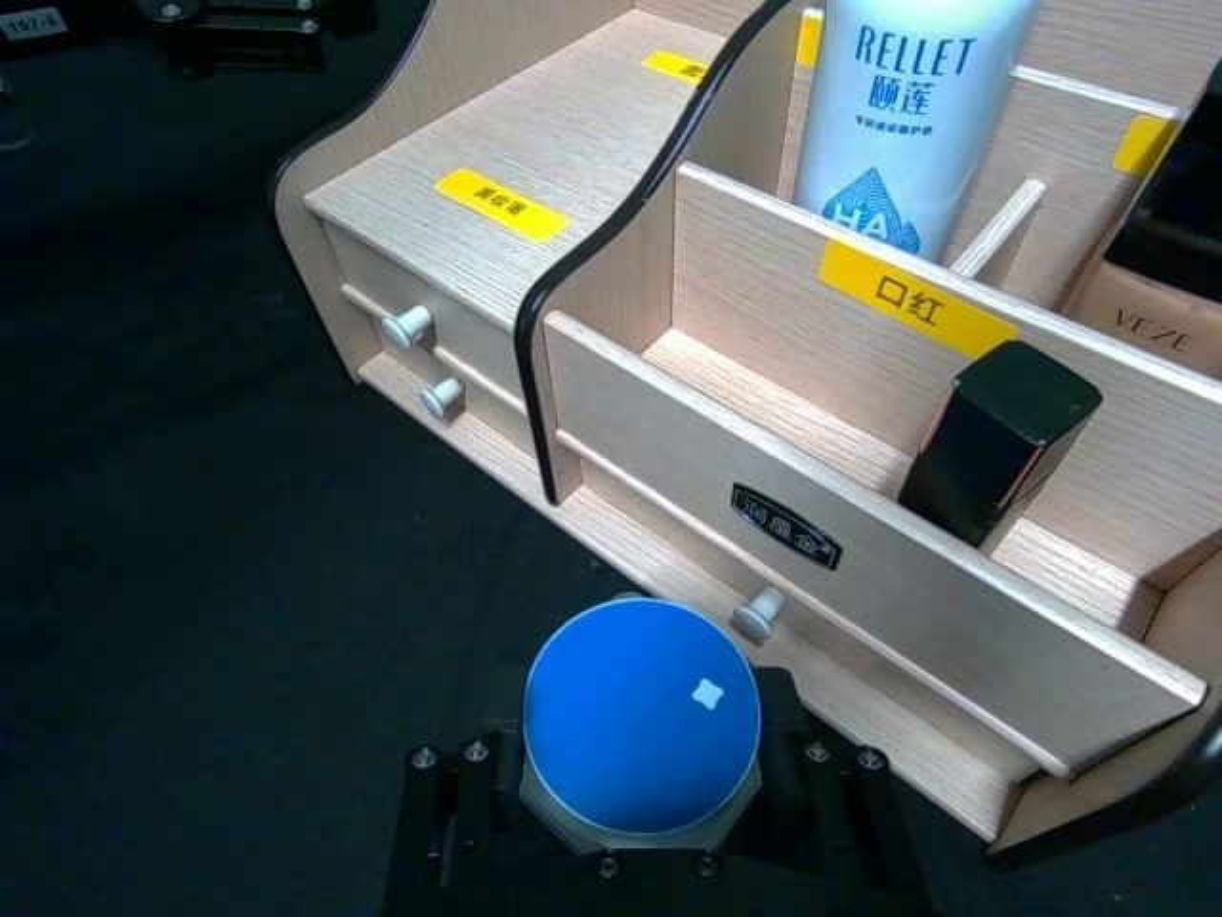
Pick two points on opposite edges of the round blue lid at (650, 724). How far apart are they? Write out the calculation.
Actual size ≈ 4.7 cm
Edges: (522, 724), (760, 724)
Size in pixels = 760 − 522 = 238 px
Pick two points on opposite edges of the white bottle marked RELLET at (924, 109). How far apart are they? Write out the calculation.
Actual size ≈ 4.4 cm
Edges: (815, 71), (991, 133)
Size in pixels = √((991 − 815)² + (133 − 71)²) = 187 px
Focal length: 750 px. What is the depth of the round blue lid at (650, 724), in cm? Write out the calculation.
Depth = focal length × actual size ÷ size in pixels = 750 × 4.7 ÷ 238 = 14.8 cm
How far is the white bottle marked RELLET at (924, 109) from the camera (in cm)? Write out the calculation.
Depth = focal length × actual size ÷ size in pixels = 750 × 4.4 ÷ 187 = 17.6 cm
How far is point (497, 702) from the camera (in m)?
0.148
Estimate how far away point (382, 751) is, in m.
0.219
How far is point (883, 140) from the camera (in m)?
0.172
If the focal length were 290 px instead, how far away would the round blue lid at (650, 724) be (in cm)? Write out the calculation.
Depth = focal length × actual size ÷ size in pixels = 290 × 4.7 ÷ 238 = 5.7 cm
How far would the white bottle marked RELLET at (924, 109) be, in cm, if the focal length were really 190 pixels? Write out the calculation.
Depth = focal length × actual size ÷ size in pixels = 190 × 4.4 ÷ 187 = 4.5 cm
